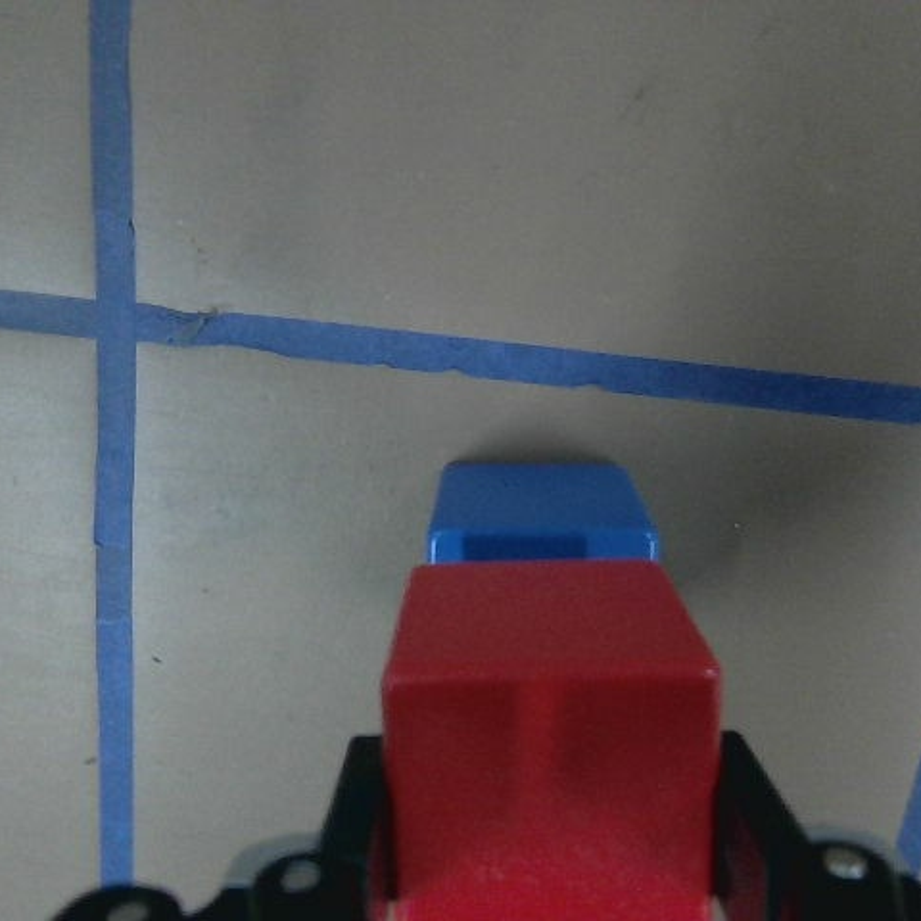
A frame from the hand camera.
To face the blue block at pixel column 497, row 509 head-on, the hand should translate one centimetre to the left and four centimetres up.
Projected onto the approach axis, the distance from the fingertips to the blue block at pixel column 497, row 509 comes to four centimetres.
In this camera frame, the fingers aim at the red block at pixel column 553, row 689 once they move up.
